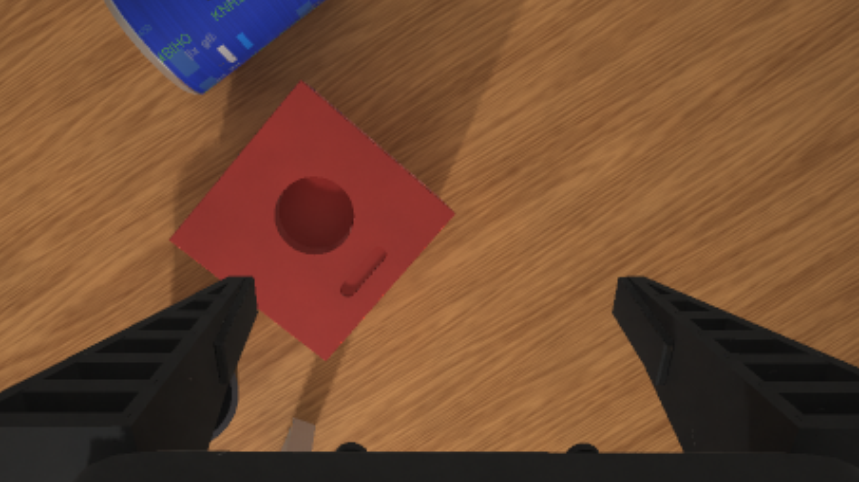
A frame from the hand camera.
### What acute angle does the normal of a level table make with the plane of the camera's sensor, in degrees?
76

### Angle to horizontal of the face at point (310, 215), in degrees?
0

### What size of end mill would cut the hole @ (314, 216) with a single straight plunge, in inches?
1.6

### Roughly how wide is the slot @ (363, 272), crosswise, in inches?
0.3

